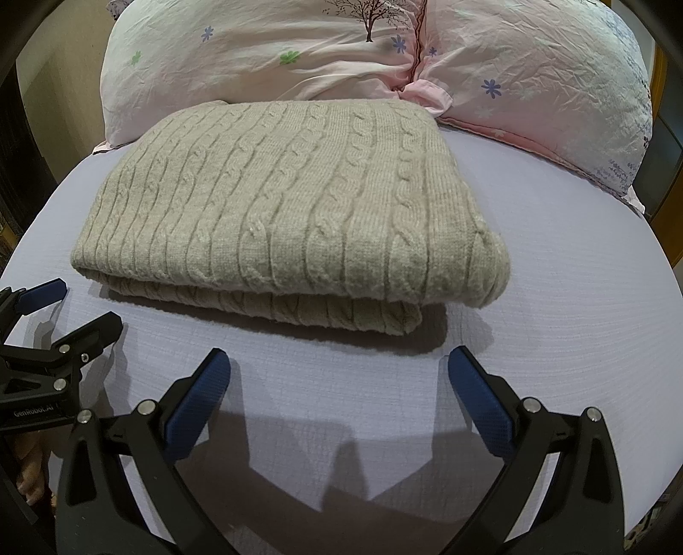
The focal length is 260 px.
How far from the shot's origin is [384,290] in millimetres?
84

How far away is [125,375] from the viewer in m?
0.103

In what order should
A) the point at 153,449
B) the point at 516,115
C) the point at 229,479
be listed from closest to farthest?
the point at 153,449, the point at 229,479, the point at 516,115

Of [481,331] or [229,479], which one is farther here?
[481,331]

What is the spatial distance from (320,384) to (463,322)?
0.249 ft

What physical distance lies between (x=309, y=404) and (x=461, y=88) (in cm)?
34.1

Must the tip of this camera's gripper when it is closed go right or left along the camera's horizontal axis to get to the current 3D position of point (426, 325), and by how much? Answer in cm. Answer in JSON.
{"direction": "right", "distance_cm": 4.3}

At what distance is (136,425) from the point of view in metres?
0.049

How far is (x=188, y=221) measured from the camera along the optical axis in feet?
0.324

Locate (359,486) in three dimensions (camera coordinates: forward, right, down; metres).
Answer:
(0.080, 0.009, 0.080)

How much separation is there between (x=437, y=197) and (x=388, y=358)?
7.1 centimetres

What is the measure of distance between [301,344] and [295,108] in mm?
141

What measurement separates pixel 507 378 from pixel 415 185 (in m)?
0.100

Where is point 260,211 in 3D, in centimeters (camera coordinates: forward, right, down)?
(9.3, -2.7, -2.6)

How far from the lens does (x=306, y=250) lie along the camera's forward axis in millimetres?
83

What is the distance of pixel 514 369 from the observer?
0.342ft

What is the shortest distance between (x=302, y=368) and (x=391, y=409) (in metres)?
0.042

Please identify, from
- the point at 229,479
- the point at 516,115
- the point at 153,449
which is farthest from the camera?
the point at 516,115

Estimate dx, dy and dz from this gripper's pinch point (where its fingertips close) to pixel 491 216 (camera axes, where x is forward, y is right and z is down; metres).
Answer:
(0.038, 0.114, -0.085)

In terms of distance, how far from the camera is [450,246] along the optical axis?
0.245 ft

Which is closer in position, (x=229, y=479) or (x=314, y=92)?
(x=229, y=479)

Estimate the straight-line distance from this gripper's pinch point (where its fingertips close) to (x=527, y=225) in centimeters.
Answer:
17.4

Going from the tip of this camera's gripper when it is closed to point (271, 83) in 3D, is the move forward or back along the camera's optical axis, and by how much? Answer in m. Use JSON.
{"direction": "forward", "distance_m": 0.090}

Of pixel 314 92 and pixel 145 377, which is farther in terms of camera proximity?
pixel 314 92

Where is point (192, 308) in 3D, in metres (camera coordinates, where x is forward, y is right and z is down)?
(0.126, -0.076, 0.015)

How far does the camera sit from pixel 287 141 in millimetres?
120

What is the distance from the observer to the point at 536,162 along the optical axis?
0.783 feet
